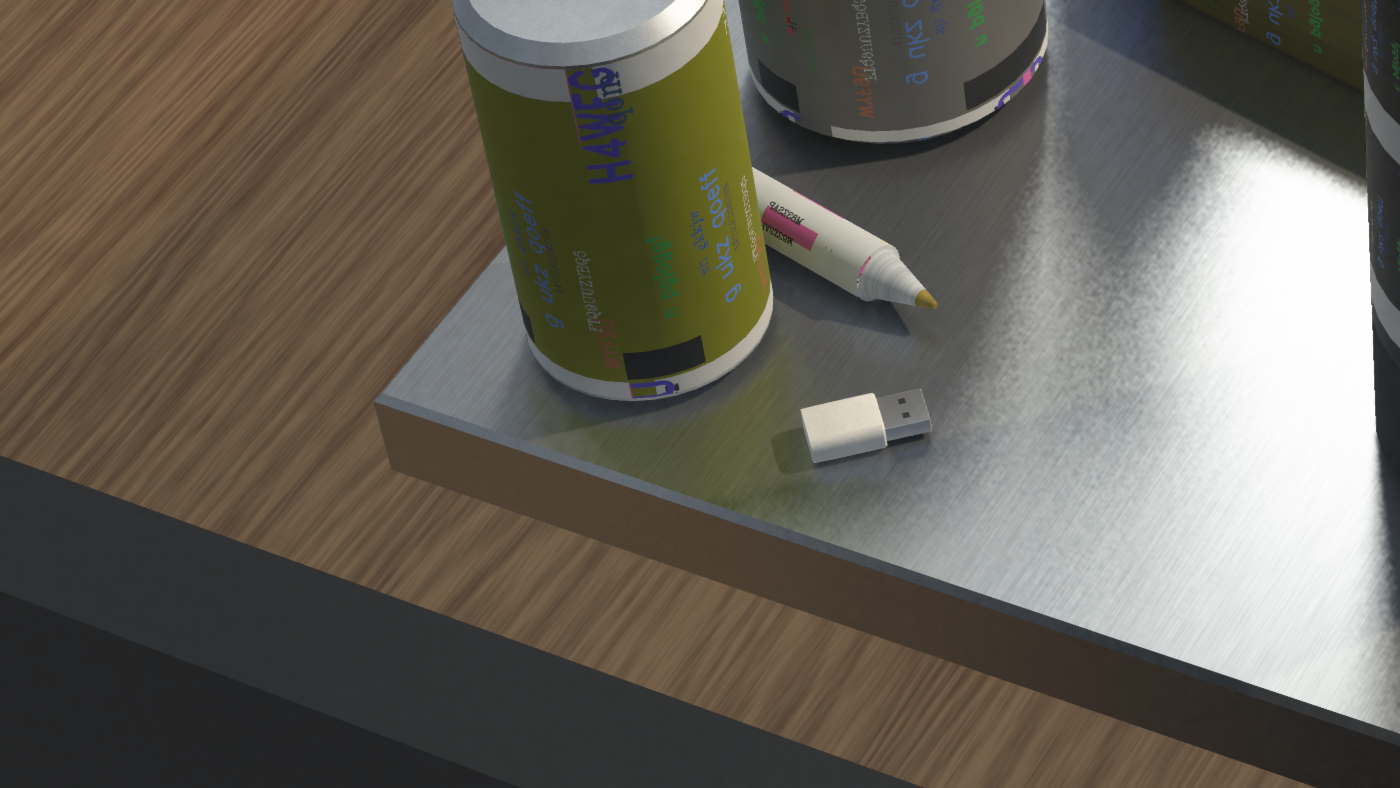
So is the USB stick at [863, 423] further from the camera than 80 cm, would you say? yes
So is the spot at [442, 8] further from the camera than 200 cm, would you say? yes
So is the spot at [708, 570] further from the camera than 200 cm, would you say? no
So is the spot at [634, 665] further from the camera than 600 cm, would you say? no
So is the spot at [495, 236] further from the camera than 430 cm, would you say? no
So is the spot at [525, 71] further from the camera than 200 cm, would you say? no
